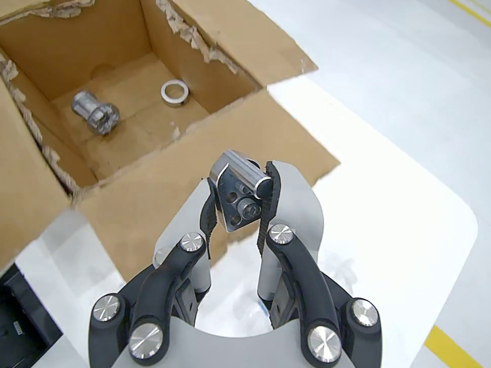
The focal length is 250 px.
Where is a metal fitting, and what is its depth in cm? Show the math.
Position in the image: (95, 112)
Edges: (78, 93), (113, 127)
Span in the image = √((113 − 78)² + (127 − 93)²) = 49 px
True span ≈ 7.7 cm
Distance from the camera = focal length × true span / span in the image = 250 × 7.7 / 49 = 39.3 cm
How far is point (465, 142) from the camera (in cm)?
130.4
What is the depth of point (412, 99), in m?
1.391
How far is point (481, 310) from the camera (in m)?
0.970
